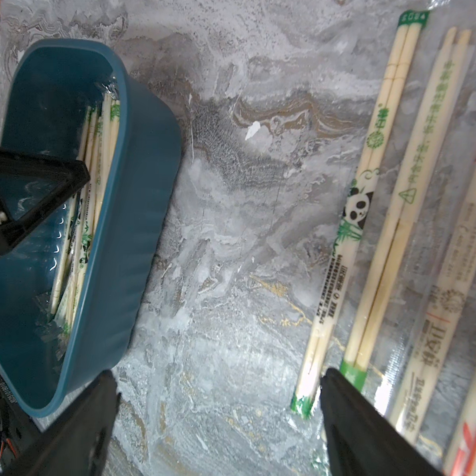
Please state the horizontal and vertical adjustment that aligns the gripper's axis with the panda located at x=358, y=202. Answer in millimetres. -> The alignment correction needed for the panda located at x=358, y=202 in gripper coordinates is 69 mm to the right and 39 mm up.
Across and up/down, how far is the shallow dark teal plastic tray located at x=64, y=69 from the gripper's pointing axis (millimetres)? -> Move 132 mm to the left and 101 mm up.
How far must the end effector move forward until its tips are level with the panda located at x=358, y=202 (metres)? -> About 0.067 m.
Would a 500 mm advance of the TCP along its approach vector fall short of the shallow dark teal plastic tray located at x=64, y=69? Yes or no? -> no
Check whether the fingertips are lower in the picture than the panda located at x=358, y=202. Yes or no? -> Yes.
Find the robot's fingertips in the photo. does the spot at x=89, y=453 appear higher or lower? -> In the photo, the spot at x=89, y=453 appears lower than the robot's fingertips.
